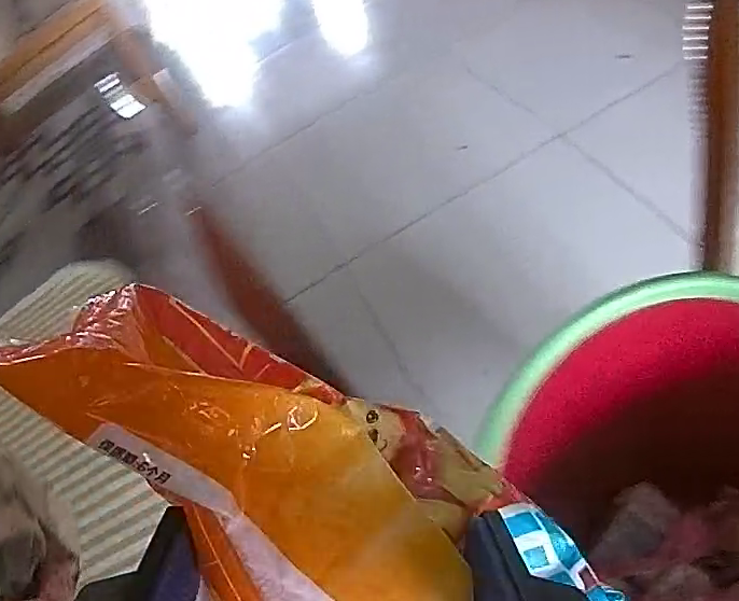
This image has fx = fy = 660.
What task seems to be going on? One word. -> Cleaning
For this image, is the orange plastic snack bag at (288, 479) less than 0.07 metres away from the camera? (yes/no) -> No.
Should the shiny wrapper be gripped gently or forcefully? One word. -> Gently
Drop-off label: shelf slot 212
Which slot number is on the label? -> Slot 212
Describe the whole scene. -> A gripper holds a shiny orange and red plastic package with a cartoon animal on it. To the right is a round container with a red inside and a green rim, with some crumpled material in it. Behind them is a pale tiled floor with bright reflections, and a striped fabric lies at the left.
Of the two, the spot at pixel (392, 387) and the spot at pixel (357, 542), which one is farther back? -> The spot at pixel (392, 387).
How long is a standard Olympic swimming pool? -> 50 metres
